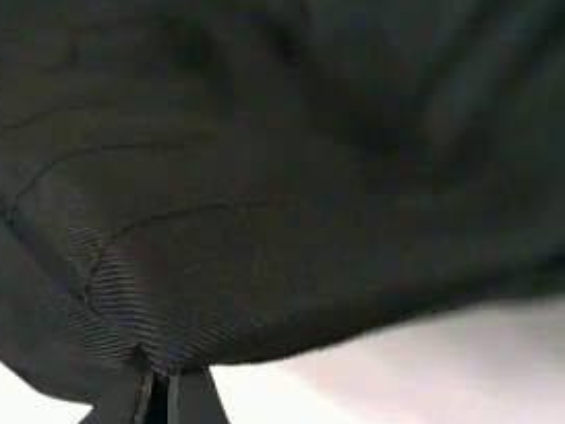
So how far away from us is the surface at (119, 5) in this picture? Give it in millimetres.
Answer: 390 mm.
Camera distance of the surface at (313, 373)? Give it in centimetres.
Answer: 40.4 cm.
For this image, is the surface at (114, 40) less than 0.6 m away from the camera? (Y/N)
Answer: Y.
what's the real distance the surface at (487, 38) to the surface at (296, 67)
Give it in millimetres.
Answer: 82 mm.
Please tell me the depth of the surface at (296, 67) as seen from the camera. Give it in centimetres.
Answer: 36.7 cm.
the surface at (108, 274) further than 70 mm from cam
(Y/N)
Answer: Y.
